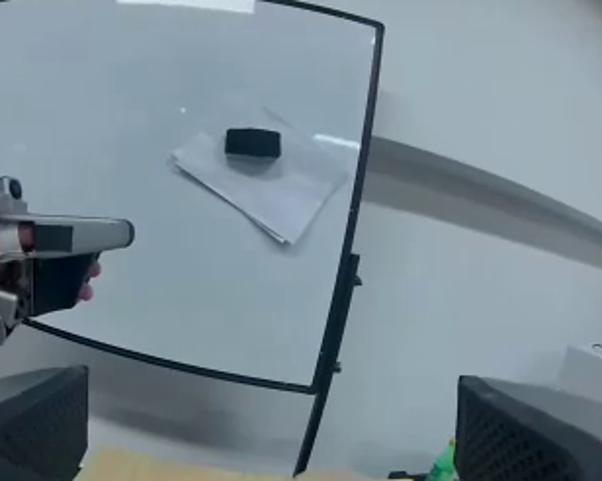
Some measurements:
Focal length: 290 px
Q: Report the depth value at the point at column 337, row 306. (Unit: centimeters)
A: 64 centimeters
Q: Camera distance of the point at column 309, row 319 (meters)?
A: 0.63 meters
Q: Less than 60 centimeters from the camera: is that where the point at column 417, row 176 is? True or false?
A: false
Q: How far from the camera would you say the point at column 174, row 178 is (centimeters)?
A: 58 centimeters
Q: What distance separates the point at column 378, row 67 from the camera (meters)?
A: 0.65 meters
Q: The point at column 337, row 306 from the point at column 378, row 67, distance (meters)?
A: 0.57 meters
